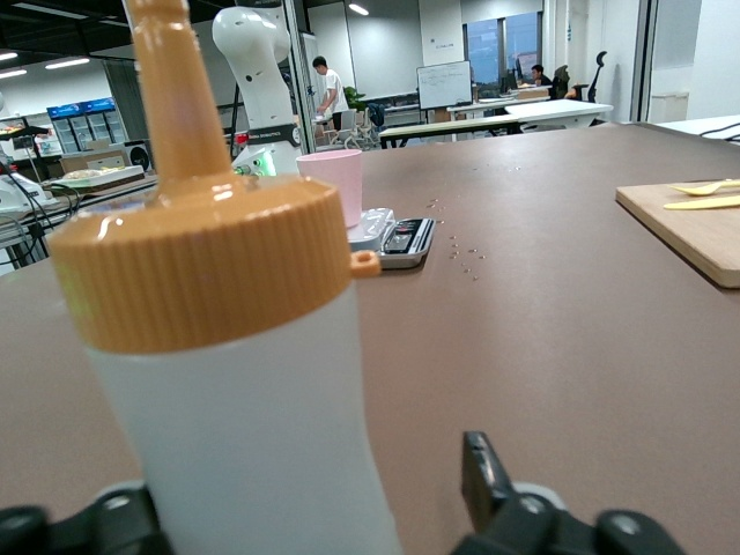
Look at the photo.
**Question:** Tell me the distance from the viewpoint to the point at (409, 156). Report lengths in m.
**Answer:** Looks like 1.360 m.

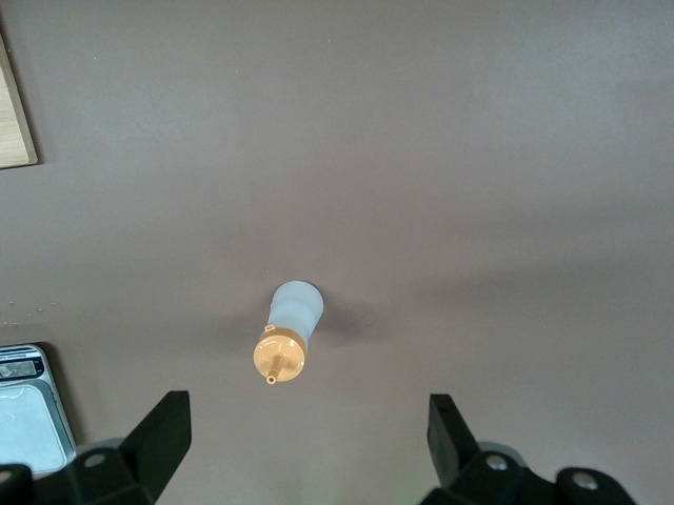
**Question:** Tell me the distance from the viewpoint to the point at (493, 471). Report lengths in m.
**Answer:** Looks like 0.100 m.

